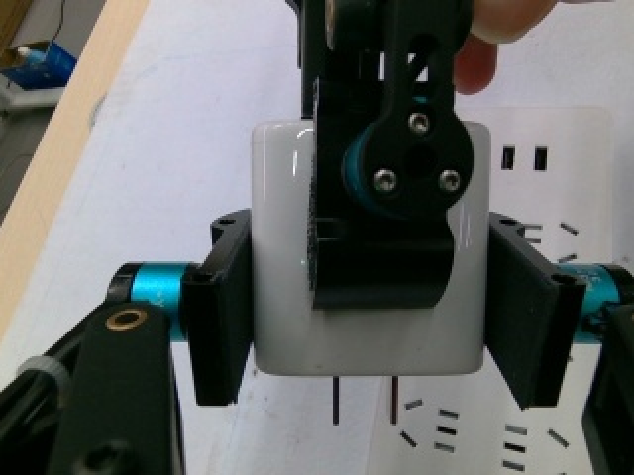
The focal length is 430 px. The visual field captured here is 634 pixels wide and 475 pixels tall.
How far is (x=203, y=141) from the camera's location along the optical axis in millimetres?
317

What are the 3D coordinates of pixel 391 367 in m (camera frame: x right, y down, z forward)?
(0.016, 0.028, 0.091)

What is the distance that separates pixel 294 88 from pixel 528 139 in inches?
6.50

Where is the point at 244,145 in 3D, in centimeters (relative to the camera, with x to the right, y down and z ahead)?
(-5.0, -6.4, 30.2)

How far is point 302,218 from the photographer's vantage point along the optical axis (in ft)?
0.287

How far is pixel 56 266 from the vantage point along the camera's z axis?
1.063 feet

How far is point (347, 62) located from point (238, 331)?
2.29 inches

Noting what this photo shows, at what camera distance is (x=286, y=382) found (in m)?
0.231

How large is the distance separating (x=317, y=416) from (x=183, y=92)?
265 millimetres

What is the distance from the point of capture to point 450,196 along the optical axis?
0.070m

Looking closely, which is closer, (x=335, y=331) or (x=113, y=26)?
(x=335, y=331)

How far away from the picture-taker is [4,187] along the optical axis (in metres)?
1.576

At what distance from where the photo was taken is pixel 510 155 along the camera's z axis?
0.666 ft

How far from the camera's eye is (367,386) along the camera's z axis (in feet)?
0.709

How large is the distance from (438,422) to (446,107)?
0.145 meters

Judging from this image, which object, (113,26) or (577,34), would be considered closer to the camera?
(577,34)

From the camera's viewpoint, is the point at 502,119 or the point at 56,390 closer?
the point at 56,390
